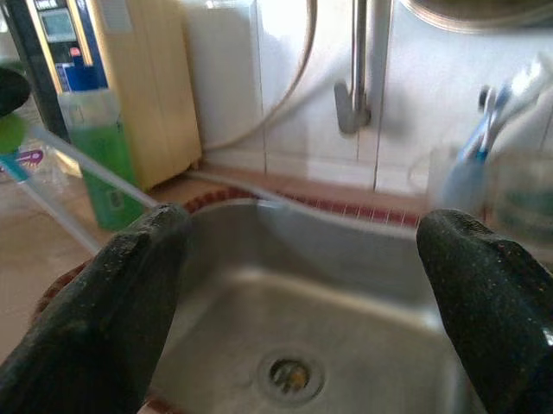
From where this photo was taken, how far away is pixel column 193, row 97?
Roughly 60.1 centimeters
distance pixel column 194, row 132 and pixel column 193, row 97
Roughly 6.7 centimeters
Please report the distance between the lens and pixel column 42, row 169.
Roughly 56.2 centimeters
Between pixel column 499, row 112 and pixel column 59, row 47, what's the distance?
Roughly 52.7 centimeters
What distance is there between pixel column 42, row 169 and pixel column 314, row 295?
Roughly 48.0 centimeters
